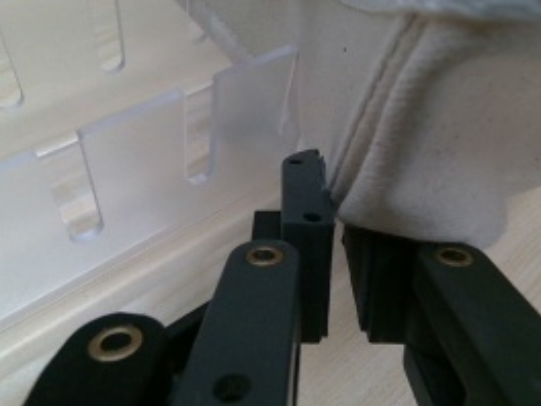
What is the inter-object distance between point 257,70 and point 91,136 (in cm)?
5.0

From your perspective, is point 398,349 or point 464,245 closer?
point 464,245

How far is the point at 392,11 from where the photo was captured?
0.066 metres

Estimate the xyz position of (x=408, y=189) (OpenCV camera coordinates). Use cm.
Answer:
(2.6, -0.2, 8.0)

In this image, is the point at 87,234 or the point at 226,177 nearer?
the point at 87,234

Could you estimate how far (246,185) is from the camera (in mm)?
176

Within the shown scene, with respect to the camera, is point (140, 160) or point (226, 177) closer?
point (140, 160)

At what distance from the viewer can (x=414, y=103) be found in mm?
69

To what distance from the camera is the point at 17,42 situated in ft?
0.509

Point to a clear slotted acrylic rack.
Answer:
(54, 181)

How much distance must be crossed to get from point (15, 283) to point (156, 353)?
0.094 meters

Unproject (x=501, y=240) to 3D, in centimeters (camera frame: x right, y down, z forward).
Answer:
(9.7, 1.6, 18.0)

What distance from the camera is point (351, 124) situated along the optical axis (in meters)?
0.084

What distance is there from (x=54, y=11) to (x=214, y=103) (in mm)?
72

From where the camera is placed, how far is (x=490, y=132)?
0.073 meters

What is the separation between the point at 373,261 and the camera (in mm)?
85

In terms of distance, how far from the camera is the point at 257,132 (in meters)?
0.154

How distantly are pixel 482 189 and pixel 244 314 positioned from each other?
0.051 metres
